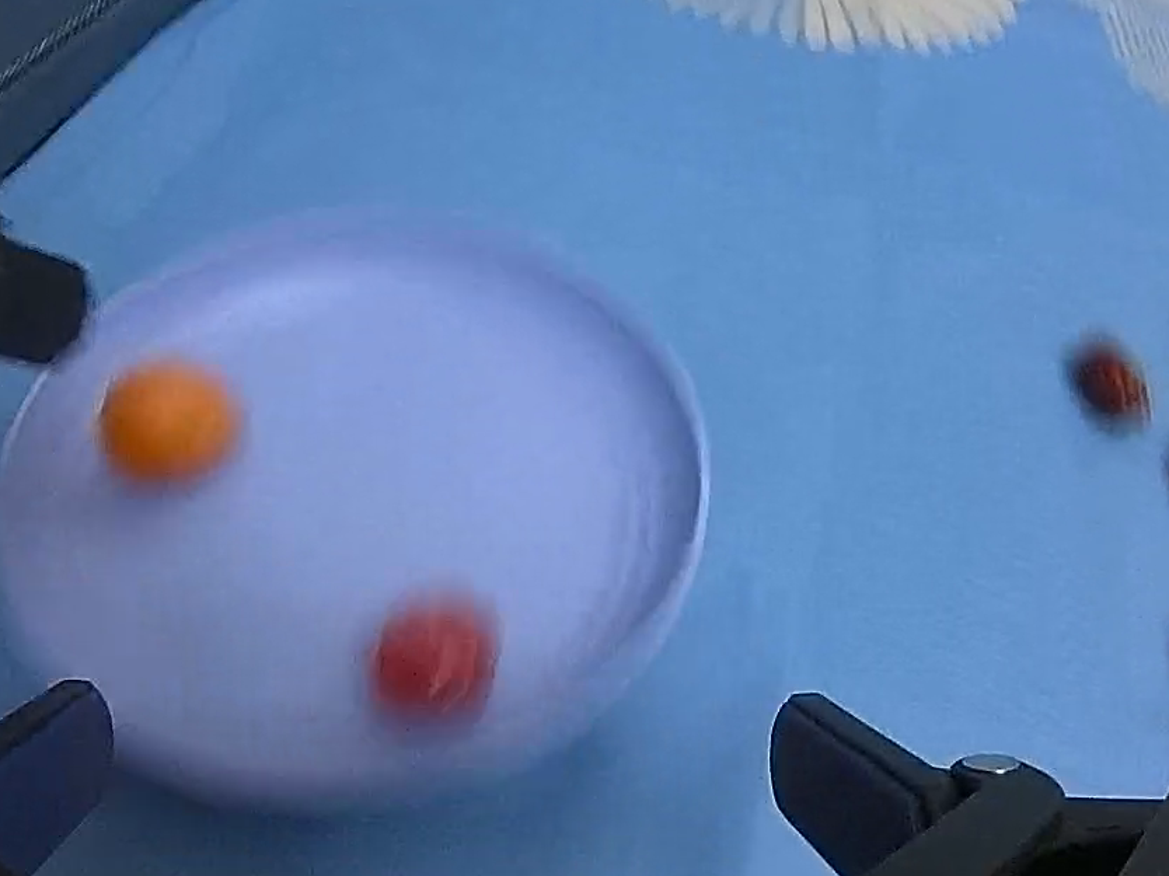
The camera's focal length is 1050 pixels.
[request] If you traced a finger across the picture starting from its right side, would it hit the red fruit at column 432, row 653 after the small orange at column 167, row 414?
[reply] No
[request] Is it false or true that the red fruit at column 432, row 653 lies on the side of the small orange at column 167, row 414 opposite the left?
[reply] True
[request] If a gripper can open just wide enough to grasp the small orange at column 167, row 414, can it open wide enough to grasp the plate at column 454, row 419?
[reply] No
